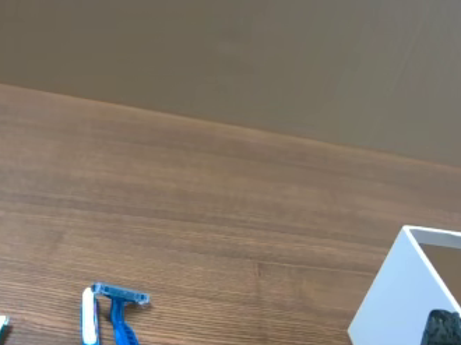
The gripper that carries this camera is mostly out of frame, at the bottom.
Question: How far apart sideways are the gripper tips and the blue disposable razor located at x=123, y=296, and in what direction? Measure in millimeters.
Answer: About 55 mm left.

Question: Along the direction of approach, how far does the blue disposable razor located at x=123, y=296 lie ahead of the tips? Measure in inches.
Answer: Looks like 6.6 in.

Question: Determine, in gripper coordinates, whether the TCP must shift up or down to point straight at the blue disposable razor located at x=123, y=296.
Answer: Move down.

